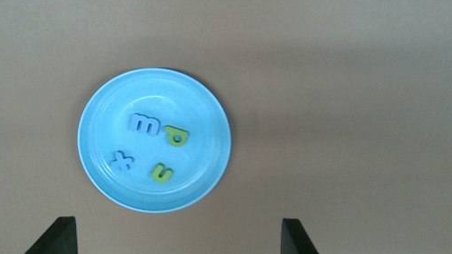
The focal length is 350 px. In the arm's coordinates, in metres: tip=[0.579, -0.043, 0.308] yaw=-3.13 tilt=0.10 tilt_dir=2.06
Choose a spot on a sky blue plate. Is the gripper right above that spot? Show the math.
Sky blue plate: at (201, 116)
Going straight down, the gripper lands at: (181, 111)
Error right in the image: about 0.027 m
Error up in the image: about -0.007 m
Image right, in the arm's axes = (cos(yaw), sin(yaw)) = (cos(-3.13), sin(-3.13)) = (-1.000, -0.012)
Image up, in the arm's axes = (-sin(yaw), cos(yaw)) = (0.012, -1.000)
Move = error right * image right + error up * image up = 0.027 * (-1.000, -0.012) + (-0.007) * (0.012, -1.000) = (-0.027, 0.007) m
Target = tip + move = (0.579, -0.043) + (-0.027, 0.007) = (0.552, -0.036) m
Distance to move = sqrt((-0.027)^2 + 0.007^2) = 0.028 m
Lined up (within 0.02 m)? 0.028 >= 0.02, so no
